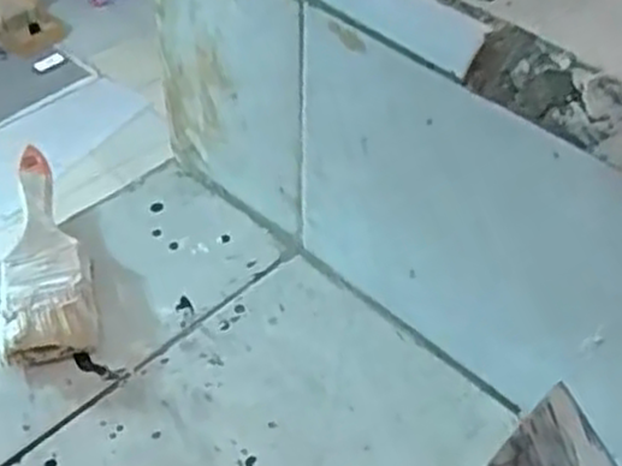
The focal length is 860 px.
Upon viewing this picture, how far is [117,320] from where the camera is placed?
0.491 metres

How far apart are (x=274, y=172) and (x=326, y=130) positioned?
2.80 inches

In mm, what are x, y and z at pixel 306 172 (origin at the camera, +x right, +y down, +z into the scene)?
(-3, -34, 487)

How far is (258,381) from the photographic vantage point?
463mm

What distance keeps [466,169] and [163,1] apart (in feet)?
0.720

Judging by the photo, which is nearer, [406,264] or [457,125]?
[457,125]

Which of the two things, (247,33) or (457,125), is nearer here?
(457,125)

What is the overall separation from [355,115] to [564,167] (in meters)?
0.118

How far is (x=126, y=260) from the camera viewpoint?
53.1 cm

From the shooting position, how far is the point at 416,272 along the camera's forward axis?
1.483 feet

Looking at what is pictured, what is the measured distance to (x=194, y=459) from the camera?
17.11 inches

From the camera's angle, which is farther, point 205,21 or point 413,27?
point 205,21

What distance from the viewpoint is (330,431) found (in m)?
0.442

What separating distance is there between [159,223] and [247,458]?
180mm

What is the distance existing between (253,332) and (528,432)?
232mm

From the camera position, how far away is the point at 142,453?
1.441 feet

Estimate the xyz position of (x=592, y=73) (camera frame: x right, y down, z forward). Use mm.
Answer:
(107, -61, 328)

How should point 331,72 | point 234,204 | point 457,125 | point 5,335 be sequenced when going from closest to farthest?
1. point 457,125
2. point 331,72
3. point 5,335
4. point 234,204

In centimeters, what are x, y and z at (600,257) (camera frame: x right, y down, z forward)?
(11.8, 1.0, 35.1)

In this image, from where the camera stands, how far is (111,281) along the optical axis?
518 mm

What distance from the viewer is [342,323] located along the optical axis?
1.591 ft

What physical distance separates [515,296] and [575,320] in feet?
0.110

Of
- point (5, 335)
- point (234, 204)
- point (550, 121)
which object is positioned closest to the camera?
point (550, 121)
